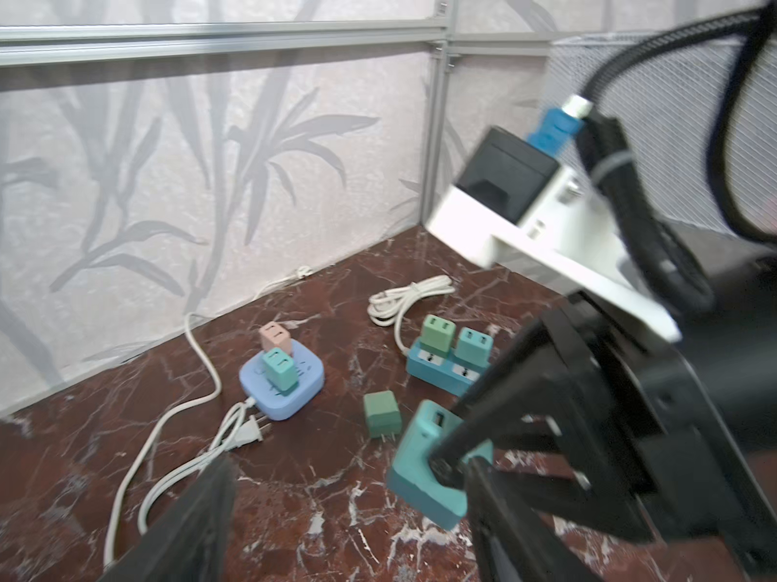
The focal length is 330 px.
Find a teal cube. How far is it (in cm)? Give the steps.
Pixel: (281, 374)
Edges: (267, 352), (295, 387)
Apparent size = sqrt((295 - 267)**2 + (387 - 352)**2) = 45 px
True size ~ 5.5 cm
Distance from the camera = focal length * true size / apparent size = 330 * 5.5 / 45 = 40.3 cm
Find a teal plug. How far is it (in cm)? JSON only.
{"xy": [473, 346], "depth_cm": 42.7}
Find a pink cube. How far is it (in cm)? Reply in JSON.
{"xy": [275, 336], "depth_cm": 44.6}
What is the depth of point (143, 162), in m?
0.458
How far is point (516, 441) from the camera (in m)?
0.173
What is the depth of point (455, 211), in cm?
13.3
